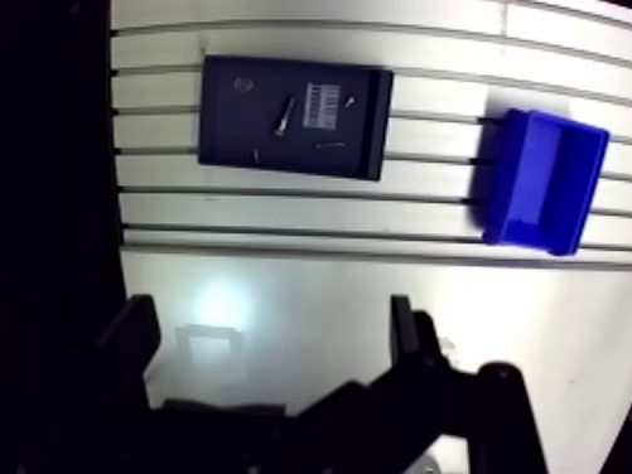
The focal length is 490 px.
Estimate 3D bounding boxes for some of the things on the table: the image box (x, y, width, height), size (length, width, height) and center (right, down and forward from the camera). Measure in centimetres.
black tray: [199, 57, 193, 123], [20.8, 12.9, 2.7], [-2.8, -13.5, 53.3] cm
blue plastic bin: [483, 110, 126, 146], [16.0, 11.3, 7.3], [25.9, -6.3, 51.2] cm

